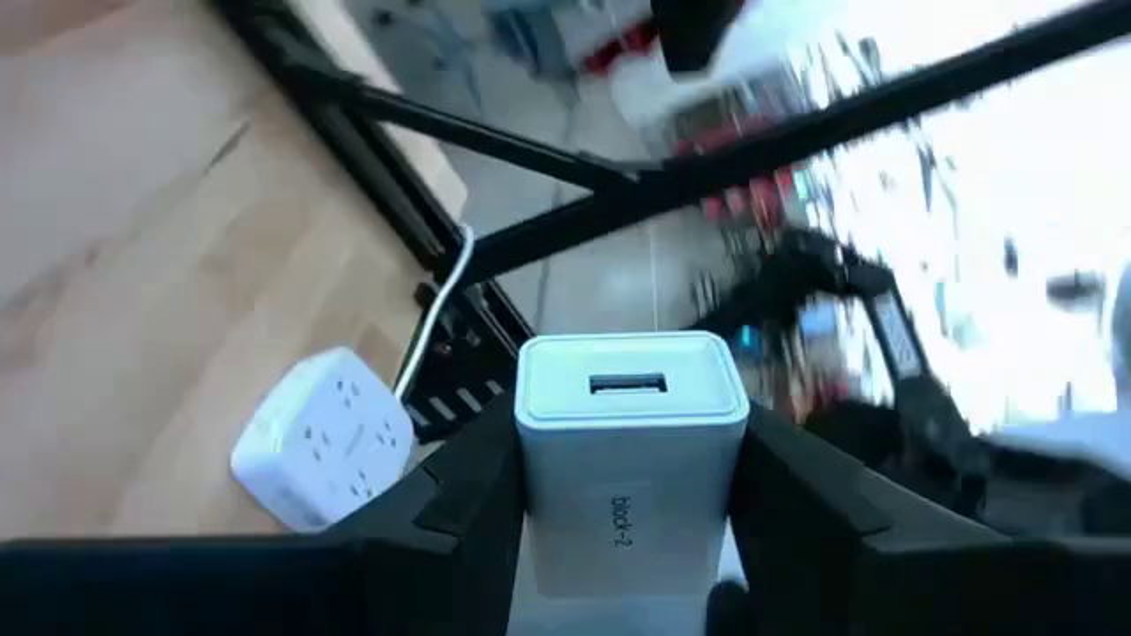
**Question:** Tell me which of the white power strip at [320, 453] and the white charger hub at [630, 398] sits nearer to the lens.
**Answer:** white charger hub

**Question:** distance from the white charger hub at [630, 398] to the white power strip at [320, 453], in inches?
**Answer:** 12.9

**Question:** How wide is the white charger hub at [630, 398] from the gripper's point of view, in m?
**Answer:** 0.033

